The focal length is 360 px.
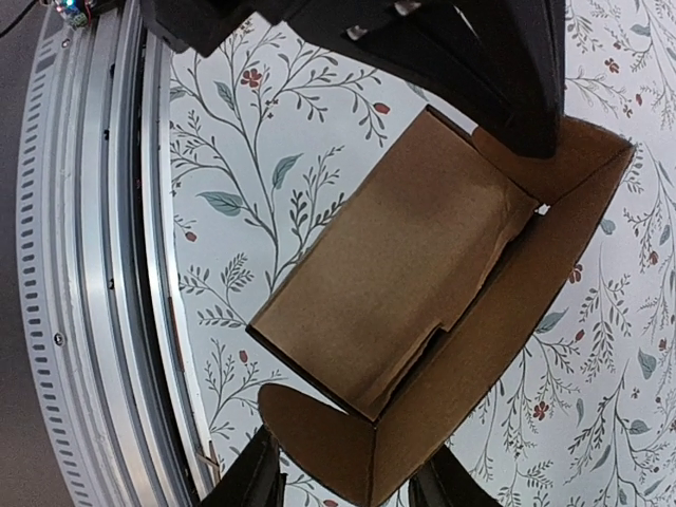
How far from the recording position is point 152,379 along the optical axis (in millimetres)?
238

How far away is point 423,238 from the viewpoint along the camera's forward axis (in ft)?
0.41

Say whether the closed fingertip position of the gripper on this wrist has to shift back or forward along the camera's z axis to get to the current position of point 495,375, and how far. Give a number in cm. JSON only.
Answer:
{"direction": "back", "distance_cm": 2.3}

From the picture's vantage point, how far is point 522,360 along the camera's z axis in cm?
22.1

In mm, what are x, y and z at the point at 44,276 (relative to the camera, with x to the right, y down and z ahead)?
(-246, 20, 230)

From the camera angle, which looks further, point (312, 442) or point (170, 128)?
point (170, 128)

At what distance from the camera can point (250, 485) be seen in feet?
0.21

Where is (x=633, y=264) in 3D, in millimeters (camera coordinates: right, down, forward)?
(234, 10, 222)

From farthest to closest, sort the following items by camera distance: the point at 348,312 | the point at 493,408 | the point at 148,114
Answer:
the point at 148,114 → the point at 493,408 → the point at 348,312

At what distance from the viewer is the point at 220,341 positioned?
0.742ft

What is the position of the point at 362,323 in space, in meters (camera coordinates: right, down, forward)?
(0.008, 0.025, 0.123)

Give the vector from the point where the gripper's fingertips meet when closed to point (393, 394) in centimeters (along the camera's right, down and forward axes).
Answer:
(1.8, 0.0, 3.1)

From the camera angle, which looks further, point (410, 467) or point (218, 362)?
point (218, 362)

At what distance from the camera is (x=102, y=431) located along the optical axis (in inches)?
8.82

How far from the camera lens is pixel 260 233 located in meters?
0.23

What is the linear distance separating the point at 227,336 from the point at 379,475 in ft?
0.56

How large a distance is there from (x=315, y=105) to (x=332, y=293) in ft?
0.52

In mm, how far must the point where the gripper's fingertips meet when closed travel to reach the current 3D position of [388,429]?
17

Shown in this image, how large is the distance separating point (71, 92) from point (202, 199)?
0.597 ft

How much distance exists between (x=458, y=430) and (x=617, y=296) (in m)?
0.16

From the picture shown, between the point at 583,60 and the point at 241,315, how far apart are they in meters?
0.34

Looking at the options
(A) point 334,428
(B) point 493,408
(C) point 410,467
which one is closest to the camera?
(C) point 410,467

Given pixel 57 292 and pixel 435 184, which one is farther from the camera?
pixel 57 292

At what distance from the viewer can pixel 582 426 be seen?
217mm

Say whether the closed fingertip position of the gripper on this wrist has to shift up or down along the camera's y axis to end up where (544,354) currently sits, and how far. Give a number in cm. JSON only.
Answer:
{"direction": "down", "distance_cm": 2.0}

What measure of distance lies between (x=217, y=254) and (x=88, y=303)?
11.9 centimetres

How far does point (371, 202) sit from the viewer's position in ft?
0.41
